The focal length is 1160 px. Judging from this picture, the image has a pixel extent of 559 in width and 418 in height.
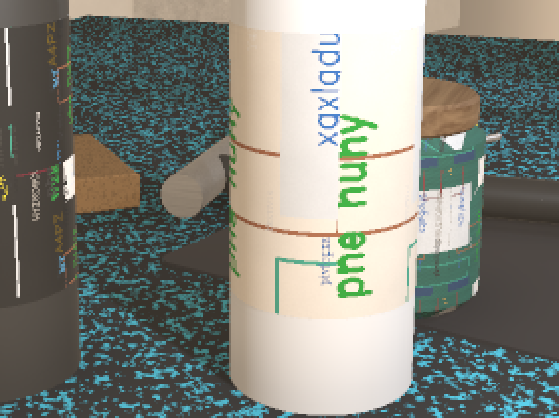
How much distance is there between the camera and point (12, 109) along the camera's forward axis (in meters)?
0.44

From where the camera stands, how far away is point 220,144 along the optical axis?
754mm

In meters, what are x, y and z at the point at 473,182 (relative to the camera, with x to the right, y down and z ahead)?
(0.089, -0.013, 0.539)

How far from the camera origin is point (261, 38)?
16.75 inches

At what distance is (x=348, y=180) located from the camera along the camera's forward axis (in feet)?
1.42

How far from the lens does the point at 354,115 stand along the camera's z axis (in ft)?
1.40

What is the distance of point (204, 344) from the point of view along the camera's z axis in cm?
52.3

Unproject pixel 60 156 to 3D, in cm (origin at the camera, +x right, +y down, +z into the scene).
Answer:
(-8.7, -2.1, 46.0)

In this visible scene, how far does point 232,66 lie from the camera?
447mm

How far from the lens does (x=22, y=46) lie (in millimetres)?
432

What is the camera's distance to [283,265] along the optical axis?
1.462 ft
